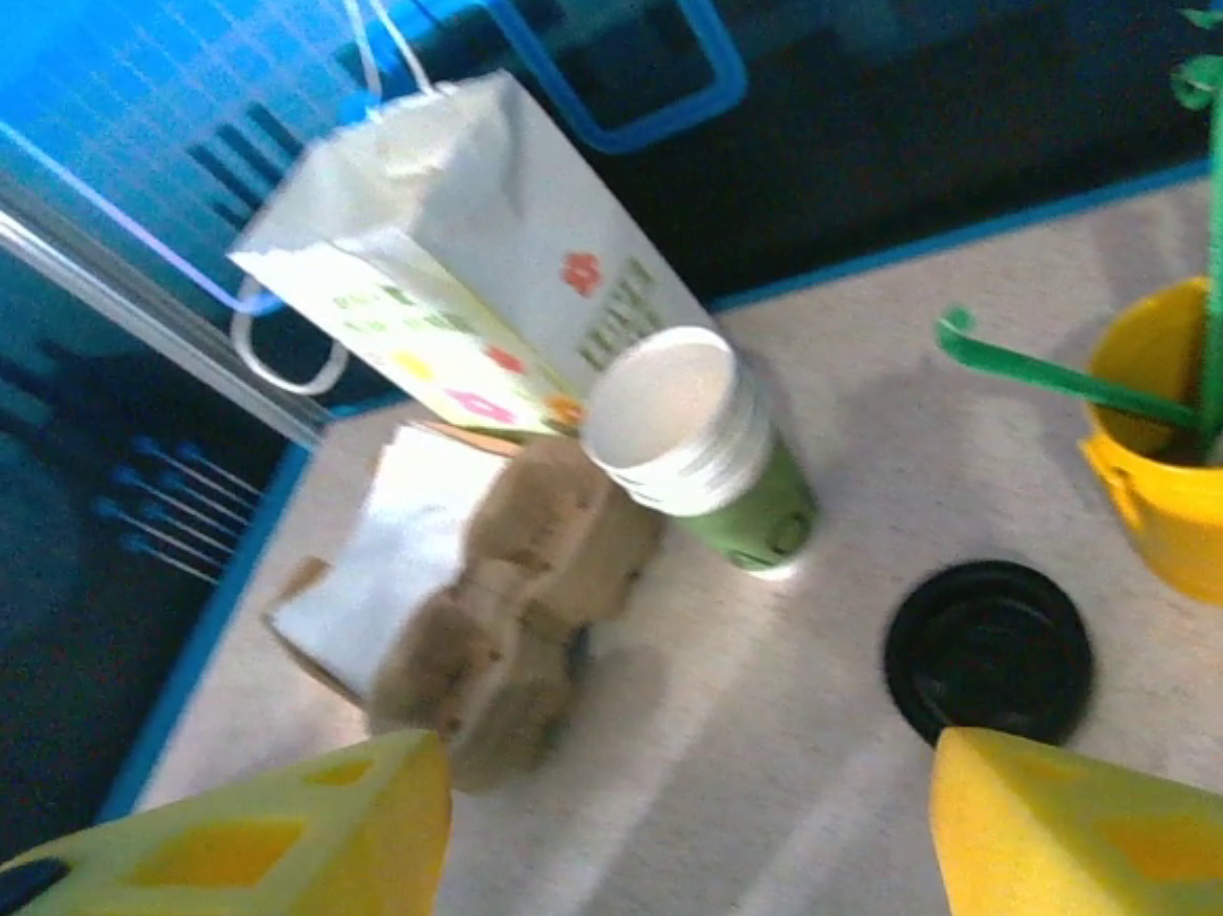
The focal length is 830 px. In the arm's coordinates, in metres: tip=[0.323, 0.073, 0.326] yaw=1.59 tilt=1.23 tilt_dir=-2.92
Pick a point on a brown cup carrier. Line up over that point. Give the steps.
Brown cup carrier: at (505, 616)
Going straight down, the gripper lands: below the image
Offset right in the image: about -0.254 m
Offset up in the image: about 0.215 m
Image right, in the arm's axes = (cos(yaw), sin(yaw)) = (cos(1.59), sin(1.59)) = (-0.019, 1.000)
Image up, in the arm's axes = (-sin(yaw), cos(yaw)) = (-1.000, -0.019)
Move = offset right * image right + offset up * image up = -0.254 * (-0.019, 1.000) + 0.215 * (-1.000, -0.019) = (-0.210, -0.258) m
New position = tip + move = (0.323, 0.073) + (-0.210, -0.258) = (0.113, -0.185) m
Distance to move = sqrt((-0.210)^2 + (-0.258)^2) = 0.333 m
Lined up to begin with (within 0.02 m)? 0.333 >= 0.02, so no
